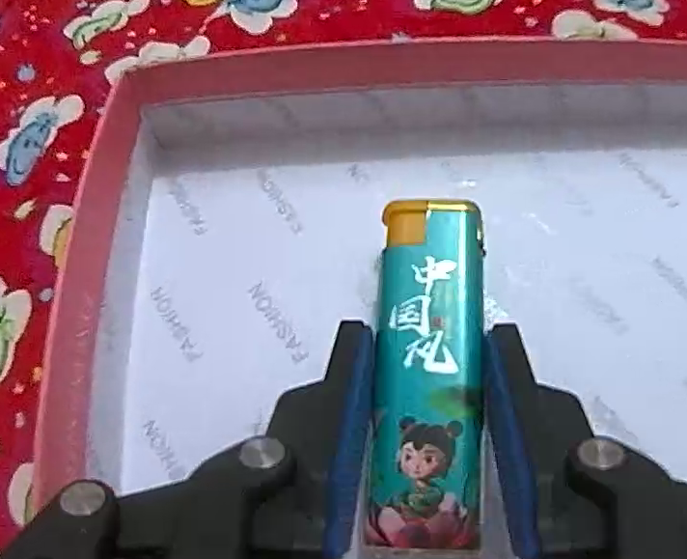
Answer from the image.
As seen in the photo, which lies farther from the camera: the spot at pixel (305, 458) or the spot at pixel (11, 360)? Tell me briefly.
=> That's the spot at pixel (11, 360).
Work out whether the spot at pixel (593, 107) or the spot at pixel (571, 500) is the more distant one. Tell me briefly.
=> The spot at pixel (593, 107) is deeper.
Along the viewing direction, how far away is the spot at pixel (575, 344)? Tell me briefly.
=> Estimated at 138 mm.
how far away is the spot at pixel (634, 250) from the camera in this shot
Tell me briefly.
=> Roughly 147 mm.
